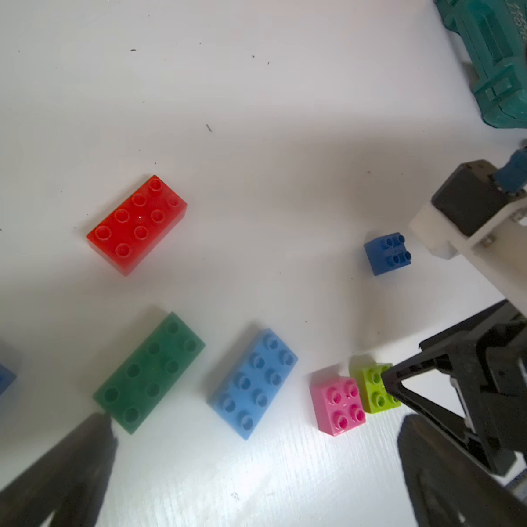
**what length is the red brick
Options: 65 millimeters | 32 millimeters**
65 millimeters

